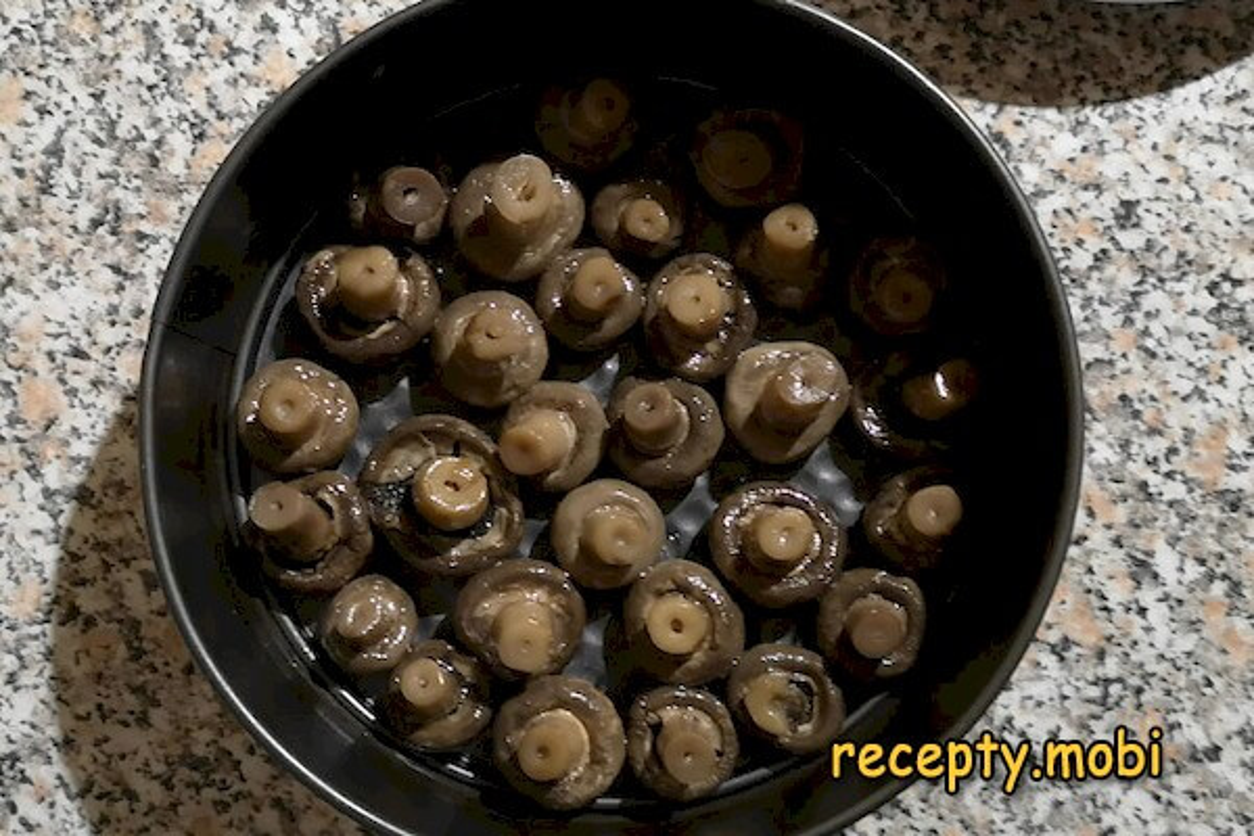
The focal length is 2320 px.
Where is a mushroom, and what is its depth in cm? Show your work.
Pixel: (442, 496)
Edge pixels: (385, 435), (500, 559)
Apparent size = sqrt((500 - 385)**2 + (559 - 435)**2) = 169 px
Physical size ~ 5.1 cm
Distance from the camera = focal length * physical size / apparent size = 2320 * 5.1 / 169 = 70.0 cm
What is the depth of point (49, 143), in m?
0.723
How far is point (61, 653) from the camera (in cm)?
70.6
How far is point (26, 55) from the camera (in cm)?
72.7
